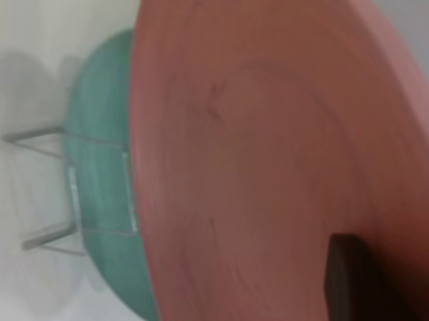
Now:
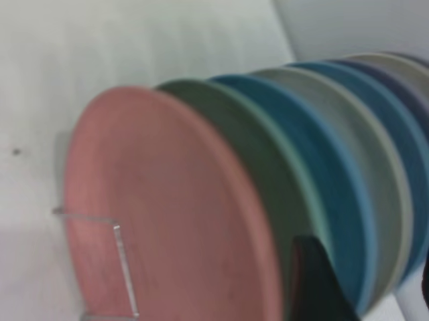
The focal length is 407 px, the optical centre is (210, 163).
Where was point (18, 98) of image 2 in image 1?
out of view
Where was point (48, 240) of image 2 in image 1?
out of view
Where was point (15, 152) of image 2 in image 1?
out of view
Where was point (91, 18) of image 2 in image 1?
out of view
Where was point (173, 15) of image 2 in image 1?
out of view
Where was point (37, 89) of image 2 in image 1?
out of view
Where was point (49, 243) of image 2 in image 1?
out of view
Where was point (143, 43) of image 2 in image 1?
out of view
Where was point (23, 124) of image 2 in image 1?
out of view
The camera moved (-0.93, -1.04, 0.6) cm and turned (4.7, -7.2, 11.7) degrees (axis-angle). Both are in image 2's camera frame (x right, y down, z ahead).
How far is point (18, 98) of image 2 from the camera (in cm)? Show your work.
Same point in image 1: out of view, so can't triangulate
Depth ≈ 31.7 cm
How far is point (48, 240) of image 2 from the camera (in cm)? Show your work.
Same point in image 1: out of view, so can't triangulate
Depth ≈ 31.7 cm
